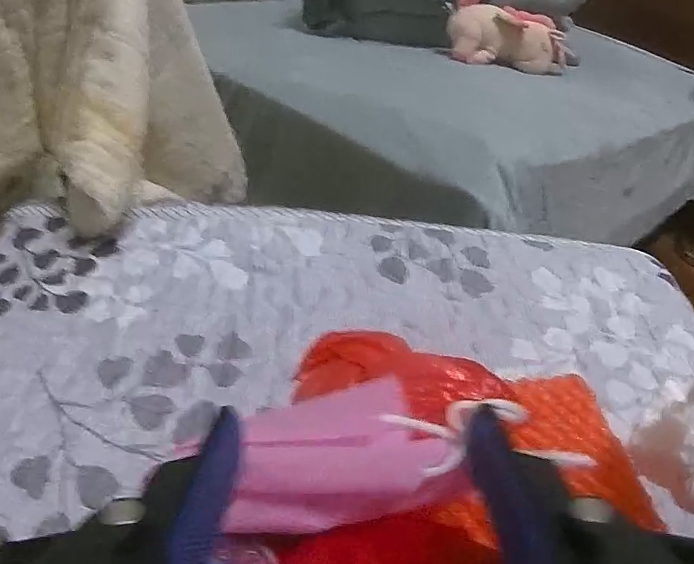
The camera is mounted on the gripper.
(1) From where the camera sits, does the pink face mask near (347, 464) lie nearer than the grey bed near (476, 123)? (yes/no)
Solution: Yes
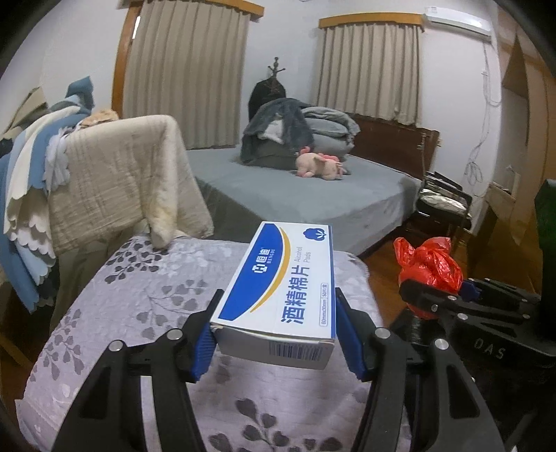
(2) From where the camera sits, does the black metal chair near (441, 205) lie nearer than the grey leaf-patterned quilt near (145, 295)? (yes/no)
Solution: No
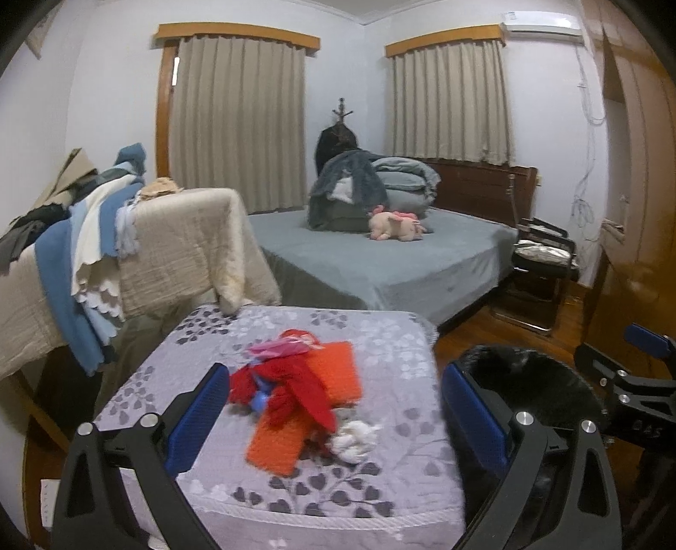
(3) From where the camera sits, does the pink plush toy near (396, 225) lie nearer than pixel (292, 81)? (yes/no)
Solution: Yes
